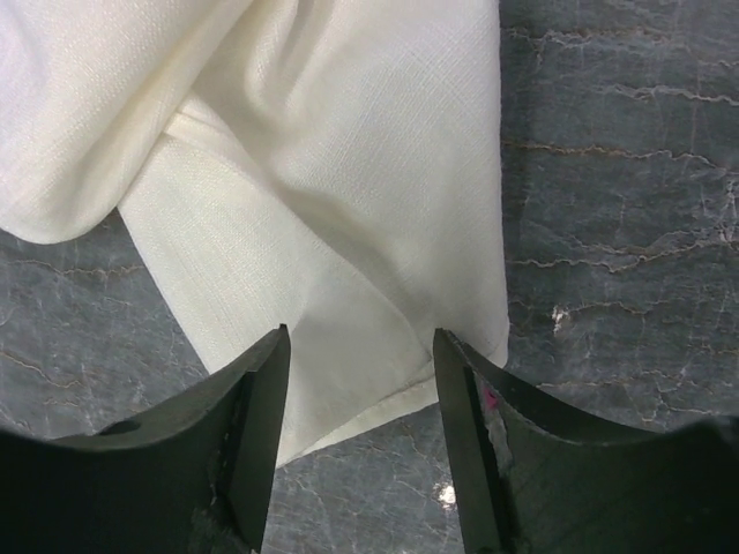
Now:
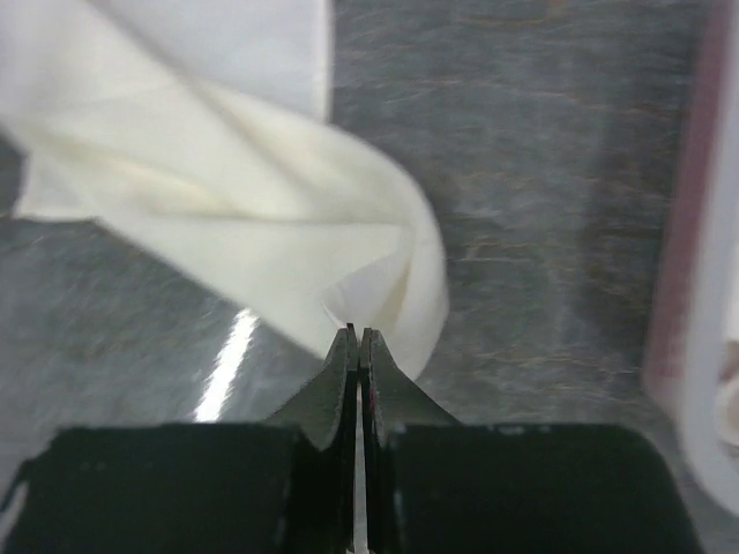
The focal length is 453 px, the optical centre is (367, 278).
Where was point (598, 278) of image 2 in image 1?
out of view
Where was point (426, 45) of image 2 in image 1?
out of view
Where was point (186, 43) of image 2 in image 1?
out of view
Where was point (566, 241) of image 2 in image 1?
out of view
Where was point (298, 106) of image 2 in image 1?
out of view
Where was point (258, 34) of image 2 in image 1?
out of view
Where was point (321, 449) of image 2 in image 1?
on the gripper
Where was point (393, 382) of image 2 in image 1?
on the gripper
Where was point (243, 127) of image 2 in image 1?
out of view
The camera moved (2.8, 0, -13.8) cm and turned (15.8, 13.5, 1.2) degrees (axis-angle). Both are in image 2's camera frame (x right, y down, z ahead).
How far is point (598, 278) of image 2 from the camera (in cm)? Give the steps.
Same point in image 1: out of view, so can't triangulate
Estimated depth ≈ 28.7 cm
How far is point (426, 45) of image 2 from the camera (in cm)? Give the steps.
Same point in image 1: out of view, so can't triangulate
Estimated depth ≈ 31.2 cm
